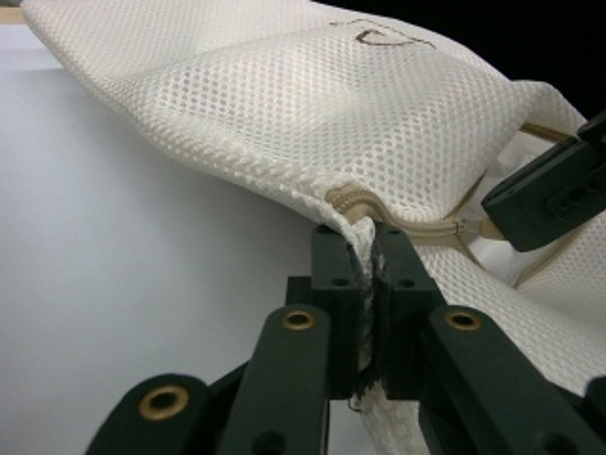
### Looking at this photo, what's the depth of pixel <570, 188>? In m, please.
0.132 m

### Could you figure out which of pixel <406, 84> and pixel <377, 188> is farther away?
pixel <406, 84>

### What's the distance to pixel <292, 63> from the camera position? In m, please.
0.202 m

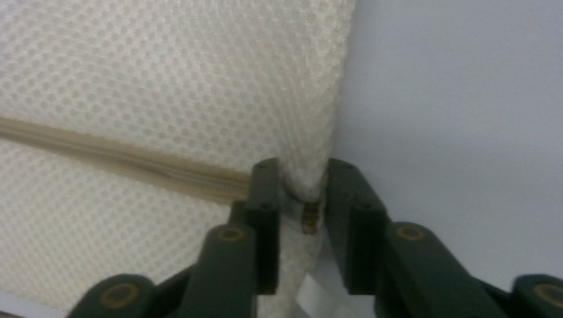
### Looking at this photo, what's the depth of pixel <78, 16>? In m, please.
0.098 m

### What's the distance to pixel <379, 212> from the camera position? In m, please.
0.070 m

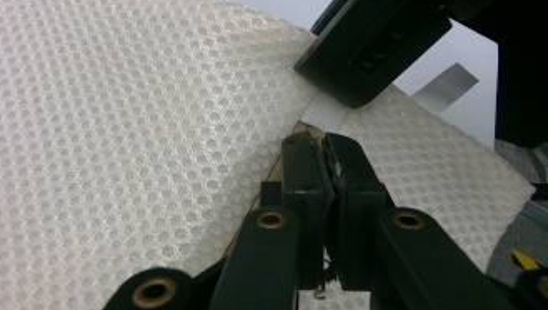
### Looking at this photo, what's the depth of pixel <538, 260>? In m, please.
1.055 m

### What's the distance to pixel <302, 12> from the camera position? In m, please.
0.241 m

